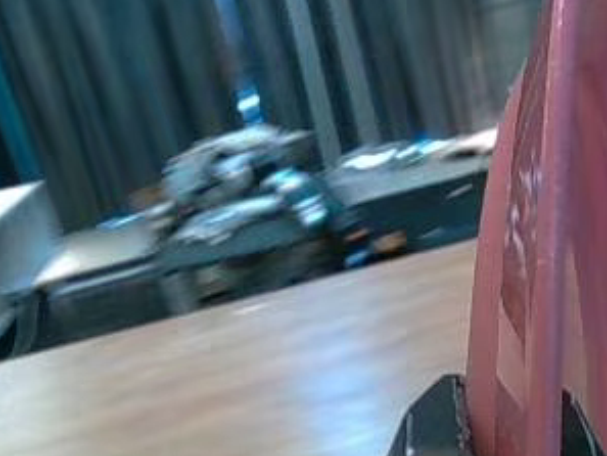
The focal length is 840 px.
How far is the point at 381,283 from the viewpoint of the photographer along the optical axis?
0.820 metres

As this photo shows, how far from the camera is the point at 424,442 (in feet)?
0.273

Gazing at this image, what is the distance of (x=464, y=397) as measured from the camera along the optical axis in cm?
9.2

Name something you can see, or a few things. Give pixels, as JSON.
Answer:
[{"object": "plate", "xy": [579, 309]}]

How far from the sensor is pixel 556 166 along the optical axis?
0.232 ft
